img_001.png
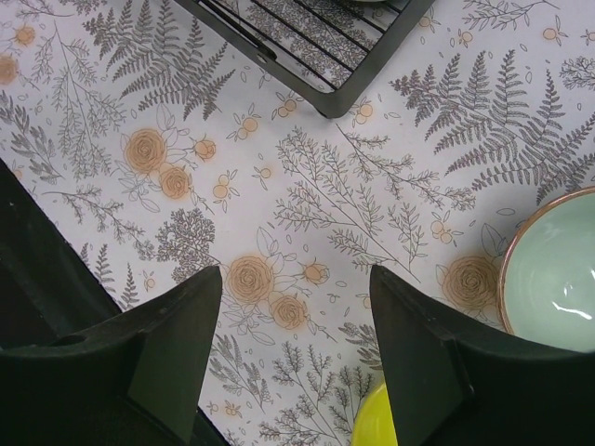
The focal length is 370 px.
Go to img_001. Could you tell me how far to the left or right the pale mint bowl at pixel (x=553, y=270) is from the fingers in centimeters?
17.0 cm to the right

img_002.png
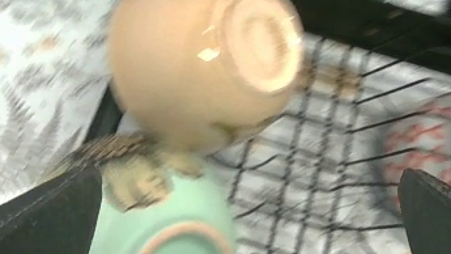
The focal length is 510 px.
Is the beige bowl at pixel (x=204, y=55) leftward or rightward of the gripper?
Left

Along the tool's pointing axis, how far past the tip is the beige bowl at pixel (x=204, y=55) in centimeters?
Approx. 10.4 cm

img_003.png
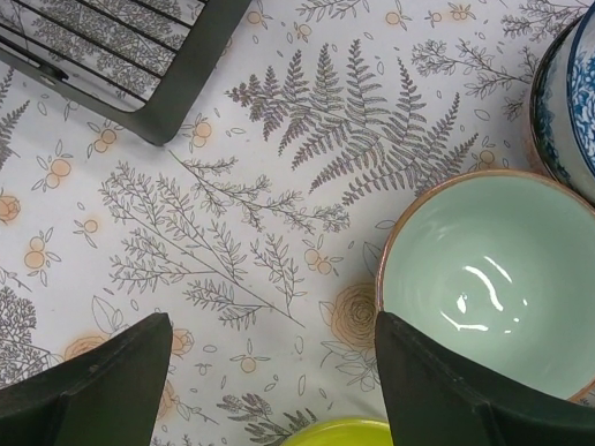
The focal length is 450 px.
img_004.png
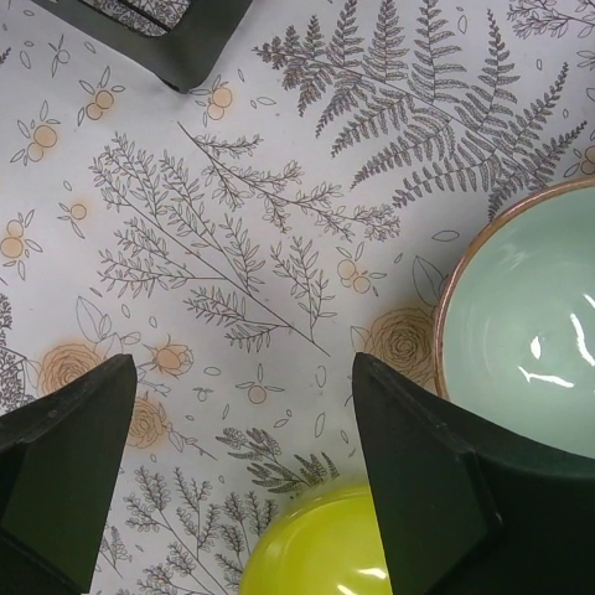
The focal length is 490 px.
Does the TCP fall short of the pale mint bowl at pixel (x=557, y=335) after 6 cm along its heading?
No

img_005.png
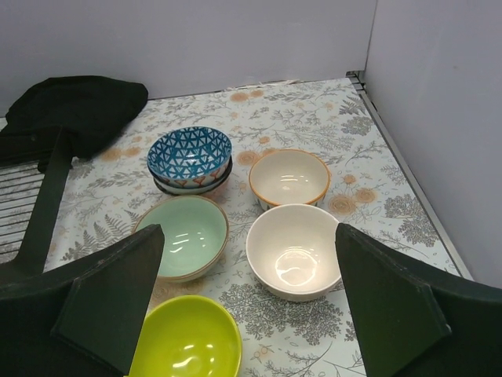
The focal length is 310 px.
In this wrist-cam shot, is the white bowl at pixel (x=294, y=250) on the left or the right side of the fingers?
Right

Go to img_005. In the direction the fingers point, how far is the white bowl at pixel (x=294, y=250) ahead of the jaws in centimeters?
Approx. 11.8 cm

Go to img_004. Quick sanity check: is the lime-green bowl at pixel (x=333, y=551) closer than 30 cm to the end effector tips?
Yes

